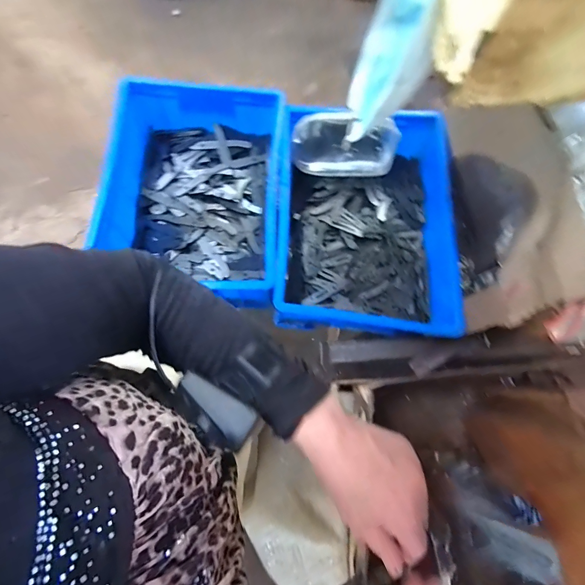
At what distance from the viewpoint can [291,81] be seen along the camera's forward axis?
4.884 feet

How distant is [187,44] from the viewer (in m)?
1.620

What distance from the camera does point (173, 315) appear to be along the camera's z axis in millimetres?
265

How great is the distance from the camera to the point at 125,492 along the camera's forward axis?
0.177 m

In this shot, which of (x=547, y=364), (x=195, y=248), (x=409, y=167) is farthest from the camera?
(x=409, y=167)

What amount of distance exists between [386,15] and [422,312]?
1.427 ft

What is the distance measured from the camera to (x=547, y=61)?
0.250 meters

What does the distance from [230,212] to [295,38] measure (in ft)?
4.327

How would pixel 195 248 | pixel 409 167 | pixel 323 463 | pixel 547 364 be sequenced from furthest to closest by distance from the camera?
pixel 409 167 → pixel 195 248 → pixel 547 364 → pixel 323 463

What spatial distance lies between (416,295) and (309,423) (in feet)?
1.350

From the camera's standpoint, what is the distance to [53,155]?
147.0cm

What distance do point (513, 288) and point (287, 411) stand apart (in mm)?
341

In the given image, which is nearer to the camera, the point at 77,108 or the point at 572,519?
the point at 572,519

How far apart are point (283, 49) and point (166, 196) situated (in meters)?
1.289

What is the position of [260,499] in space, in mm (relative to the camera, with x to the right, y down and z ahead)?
(-54, 351, 552)

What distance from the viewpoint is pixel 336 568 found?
1.467 ft

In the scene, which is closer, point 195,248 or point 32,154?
point 195,248

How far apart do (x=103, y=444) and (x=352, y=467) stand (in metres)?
0.174

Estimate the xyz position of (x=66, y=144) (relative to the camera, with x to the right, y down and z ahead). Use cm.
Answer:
(-101.8, -66.9, 147.5)

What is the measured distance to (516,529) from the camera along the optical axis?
1.388 ft

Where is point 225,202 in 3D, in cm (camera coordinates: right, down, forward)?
(-13.6, -18.4, 66.5)

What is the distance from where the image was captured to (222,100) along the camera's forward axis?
0.635 meters

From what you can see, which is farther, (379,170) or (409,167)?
(409,167)
